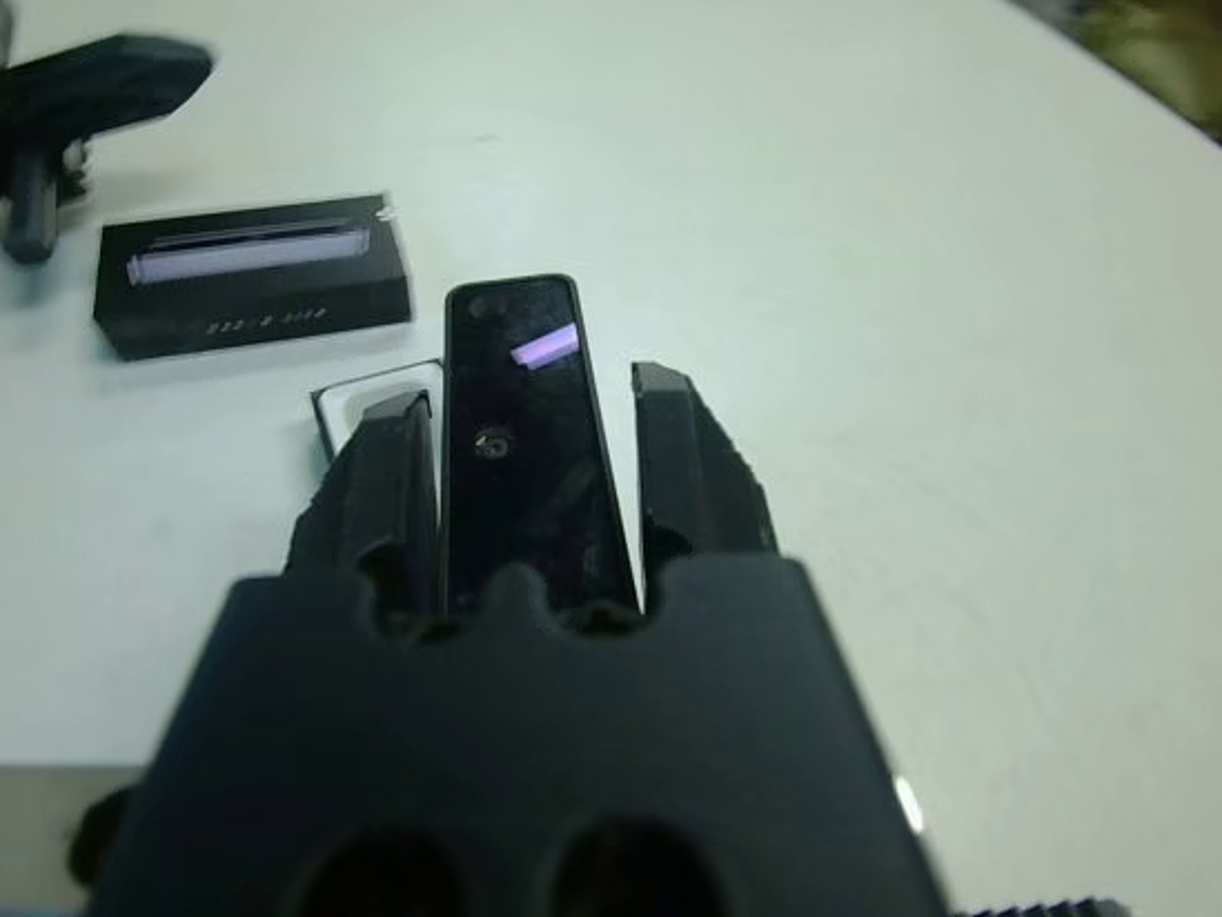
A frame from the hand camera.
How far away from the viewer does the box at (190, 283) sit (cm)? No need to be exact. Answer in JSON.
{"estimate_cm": 23}
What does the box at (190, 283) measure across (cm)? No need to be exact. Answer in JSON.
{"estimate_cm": 5}
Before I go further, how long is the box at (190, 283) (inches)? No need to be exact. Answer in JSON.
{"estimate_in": 4}
